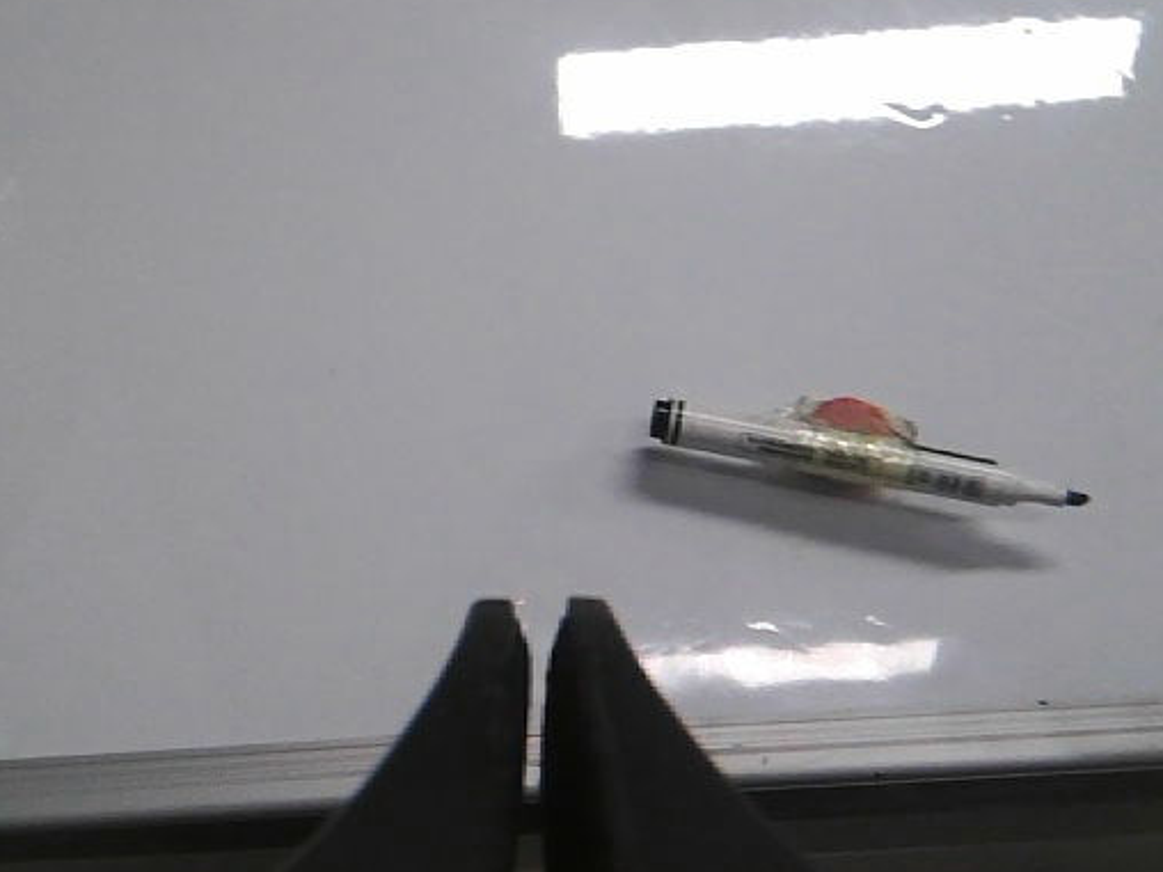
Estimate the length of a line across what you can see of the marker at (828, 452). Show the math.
Real size ≈ 13.5 cm
Opposite edges: (654, 417), (1082, 503)
Apparent size = √((1082 − 654)² + (503 − 417)²) = 437 px
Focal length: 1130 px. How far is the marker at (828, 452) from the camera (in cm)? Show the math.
Distance from the camera = focal length × real size / apparent size = 1130 × 13.5 / 437 = 34.9 cm
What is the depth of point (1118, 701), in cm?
35.3
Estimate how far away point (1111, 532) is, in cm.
37.1
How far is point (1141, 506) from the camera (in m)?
0.374
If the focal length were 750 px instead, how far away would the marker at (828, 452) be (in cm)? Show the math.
Distance from the camera = focal length × real size / apparent size = 750 × 13.5 / 437 = 23.2 cm
